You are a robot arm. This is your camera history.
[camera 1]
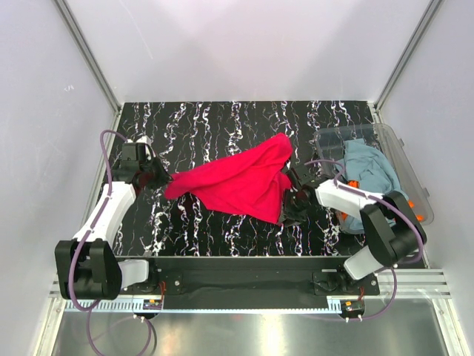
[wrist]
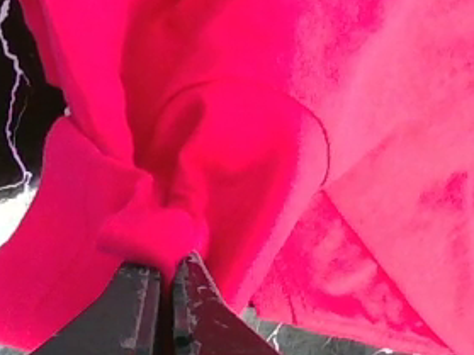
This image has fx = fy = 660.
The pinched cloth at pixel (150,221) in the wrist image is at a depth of 5.7 inches.
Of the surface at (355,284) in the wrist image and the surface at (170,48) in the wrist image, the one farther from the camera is the surface at (355,284) in the wrist image.
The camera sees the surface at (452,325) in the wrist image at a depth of 14.0 inches.
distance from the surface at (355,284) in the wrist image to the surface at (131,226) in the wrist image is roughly 8.0 inches
